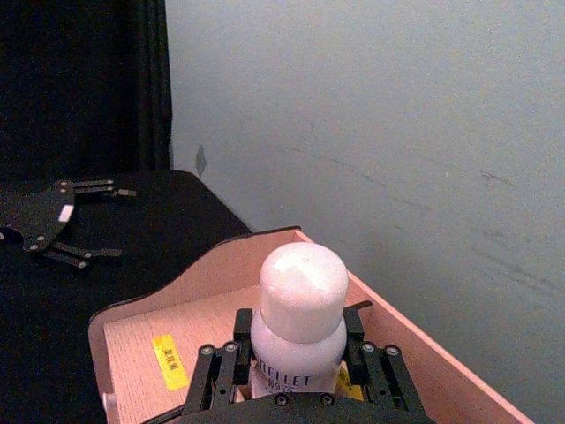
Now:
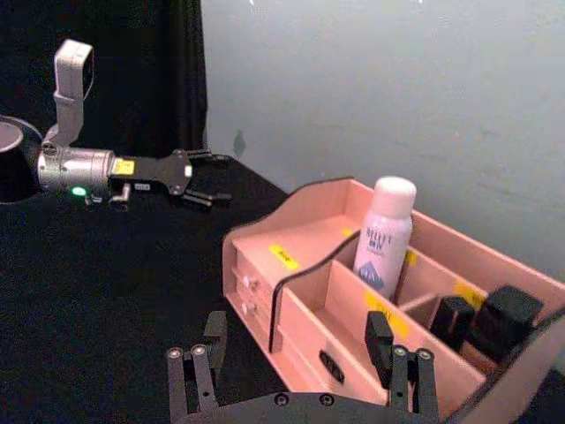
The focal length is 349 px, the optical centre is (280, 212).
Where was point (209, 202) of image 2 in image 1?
[84, 262]
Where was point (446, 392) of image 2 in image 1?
out of view
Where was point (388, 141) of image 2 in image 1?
[356, 175]
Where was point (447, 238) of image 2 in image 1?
[419, 351]
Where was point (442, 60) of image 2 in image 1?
[427, 66]
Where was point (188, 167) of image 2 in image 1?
[68, 207]
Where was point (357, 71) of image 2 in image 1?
[320, 79]
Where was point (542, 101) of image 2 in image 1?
out of view
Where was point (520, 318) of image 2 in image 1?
out of view
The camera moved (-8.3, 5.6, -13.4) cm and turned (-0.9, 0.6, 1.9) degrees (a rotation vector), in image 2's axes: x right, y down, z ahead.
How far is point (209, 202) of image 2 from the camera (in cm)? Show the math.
Same point in image 1: (84, 262)
Lens distortion: small
With the camera's turn undone = (84, 262) rotated by (0.9, -0.6, -1.9) degrees = (81, 263)
Disparity in x = 81 − 209 = -128 px
Pixels from centre = 81 − 280 = -199 px
Depth = (focal length × move right − pixels from centre × move ahead) / disparity = (349 × (-8.3) − (-199) × (-13.4)) / (-128) = (-2896.7 − 2666.6) / (-128) = -5563.3 / (-128) = 43.5 cm
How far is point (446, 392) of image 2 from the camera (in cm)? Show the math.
Same point in image 1: out of view, so can't triangulate
Estimated depth ≈ 24.9 cm
